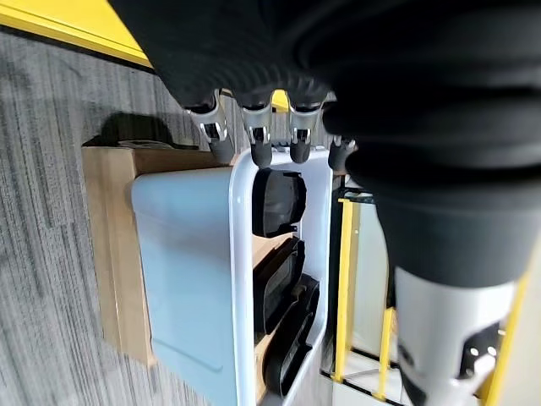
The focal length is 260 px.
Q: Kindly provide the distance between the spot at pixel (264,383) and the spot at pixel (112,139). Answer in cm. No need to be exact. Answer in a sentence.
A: I get 52 cm.
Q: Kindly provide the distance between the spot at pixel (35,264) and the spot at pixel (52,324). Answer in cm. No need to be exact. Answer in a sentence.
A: I get 12 cm.
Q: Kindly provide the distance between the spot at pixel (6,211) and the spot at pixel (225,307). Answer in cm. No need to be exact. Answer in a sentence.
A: I get 36 cm.
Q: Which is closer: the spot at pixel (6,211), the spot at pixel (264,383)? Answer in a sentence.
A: I'd say the spot at pixel (6,211).
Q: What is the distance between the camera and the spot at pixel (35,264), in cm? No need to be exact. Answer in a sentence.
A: Its depth is about 43 cm.
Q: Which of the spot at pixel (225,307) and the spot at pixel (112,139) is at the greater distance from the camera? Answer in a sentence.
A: The spot at pixel (112,139) is farther.
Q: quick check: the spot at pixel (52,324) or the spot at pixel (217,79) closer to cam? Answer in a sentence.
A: The closer one is the spot at pixel (217,79).
